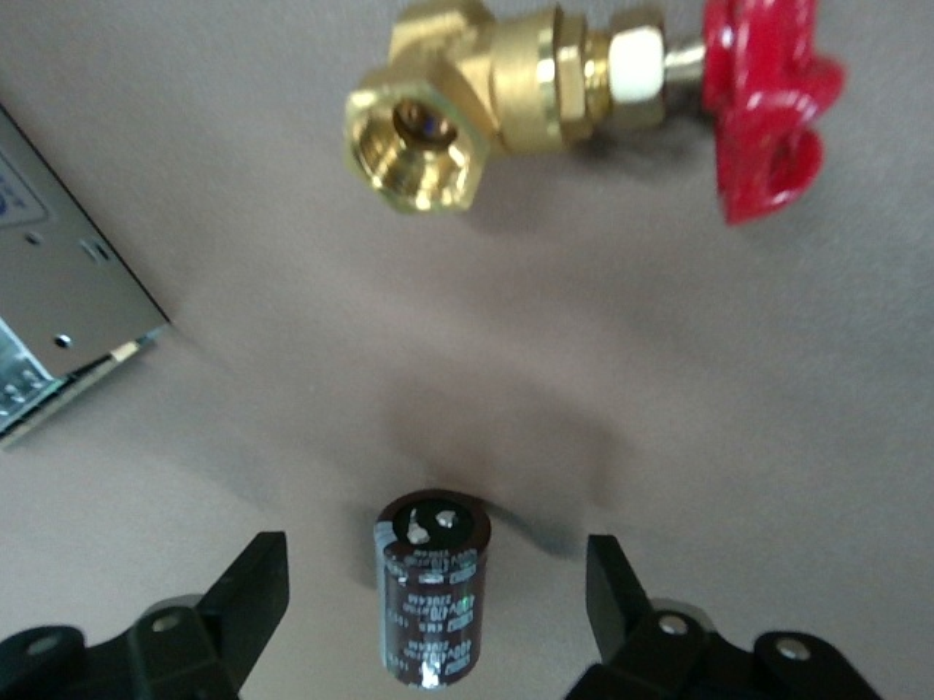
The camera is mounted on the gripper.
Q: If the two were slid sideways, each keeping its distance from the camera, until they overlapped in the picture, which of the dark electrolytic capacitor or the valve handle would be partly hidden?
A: The dark electrolytic capacitor
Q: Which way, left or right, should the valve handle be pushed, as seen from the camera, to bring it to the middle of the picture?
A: Left
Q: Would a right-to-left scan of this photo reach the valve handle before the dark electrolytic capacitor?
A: Yes
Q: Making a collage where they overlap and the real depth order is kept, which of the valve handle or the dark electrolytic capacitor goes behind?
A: The dark electrolytic capacitor
